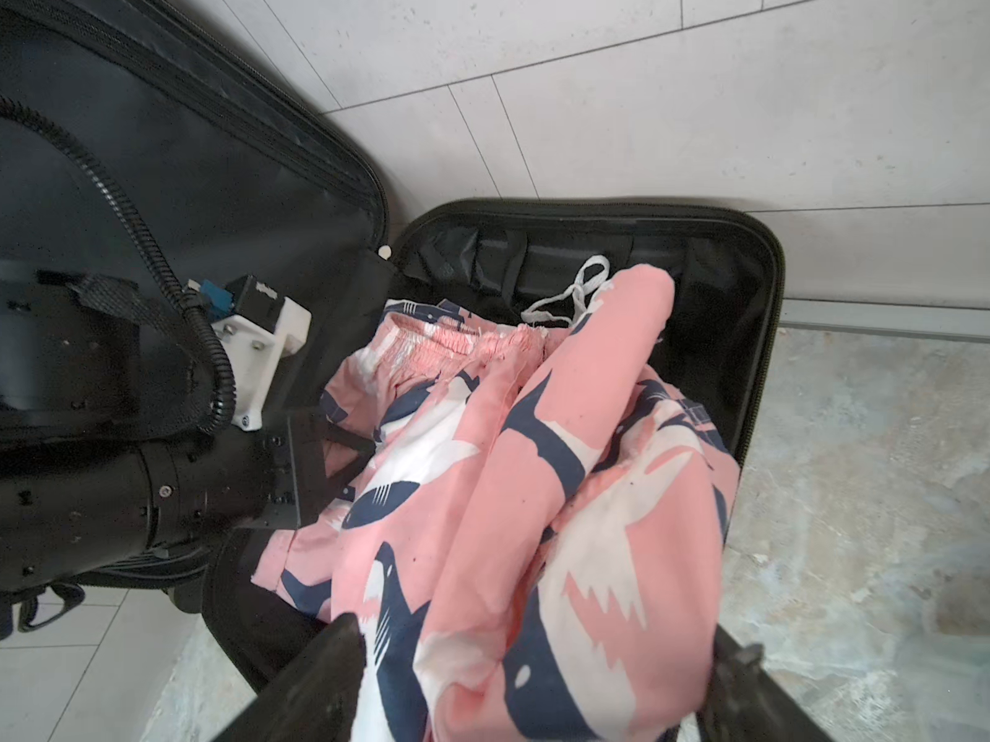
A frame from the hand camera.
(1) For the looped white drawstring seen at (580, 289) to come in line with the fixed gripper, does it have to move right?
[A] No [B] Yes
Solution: A
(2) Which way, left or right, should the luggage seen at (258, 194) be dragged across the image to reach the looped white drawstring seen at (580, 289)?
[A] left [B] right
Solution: B
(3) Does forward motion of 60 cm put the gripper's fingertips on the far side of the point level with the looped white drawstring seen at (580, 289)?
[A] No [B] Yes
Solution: B
